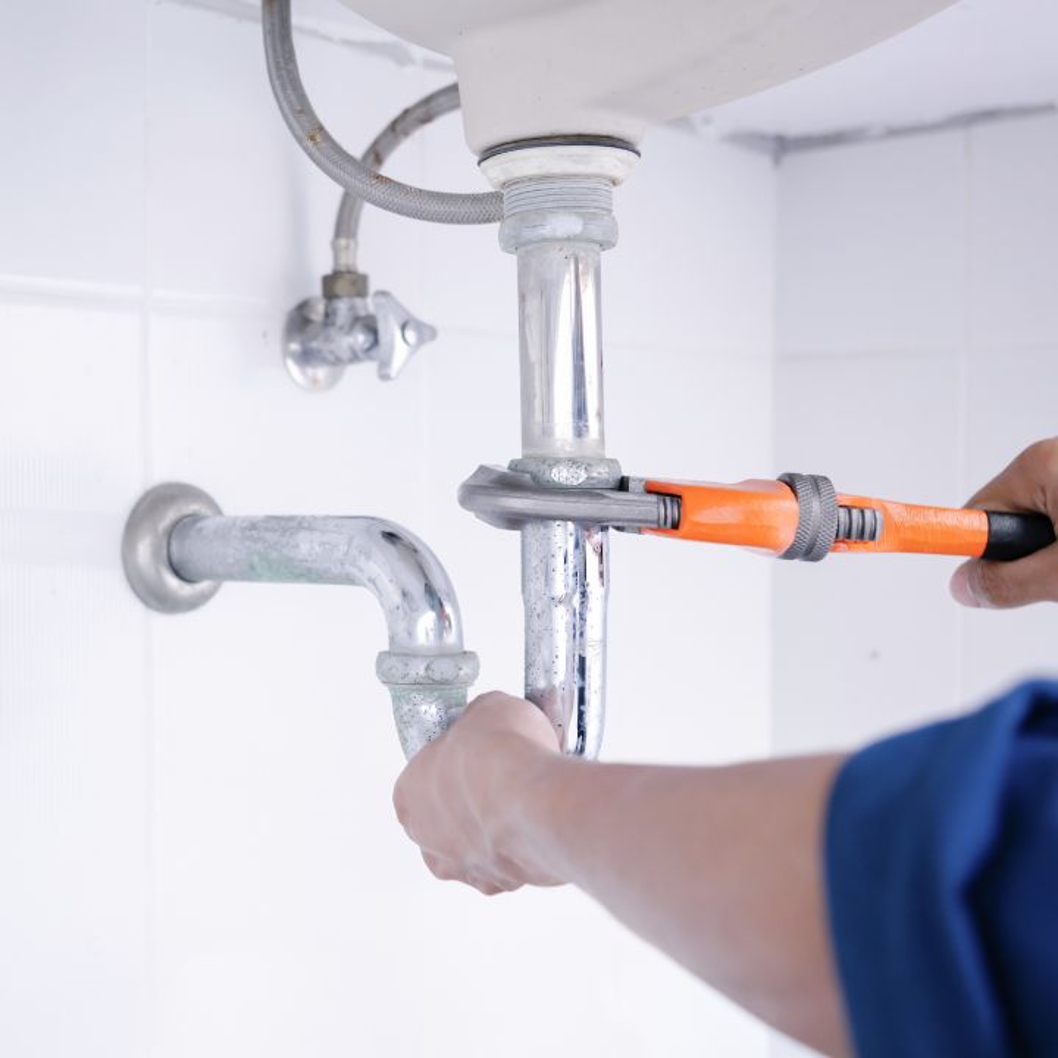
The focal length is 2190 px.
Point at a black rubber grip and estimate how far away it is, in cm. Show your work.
Pixel: (1017, 535)
Edge pixels: (988, 542), (1052, 528)
Size in the image = √((1052 - 988)² + (542 - 528)²) = 66 px
Actual size ≈ 2.6 cm
Distance from the camera = focal length × actual size / size in the image = 2190 × 2.6 / 66 = 86.3 cm
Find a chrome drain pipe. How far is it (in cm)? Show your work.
Pixel: (562, 418)
Edge pixels: (553, 144), (570, 753)
Size in the image = √((570 - 553)² + (753 - 144)²) = 609 px
Actual size ≈ 22.1 cm
Distance from the camera = focal length × actual size / size in the image = 2190 × 22.1 / 609 = 79.5 cm
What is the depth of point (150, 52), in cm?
88.5
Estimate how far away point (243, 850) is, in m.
0.936
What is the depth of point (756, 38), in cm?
74.1
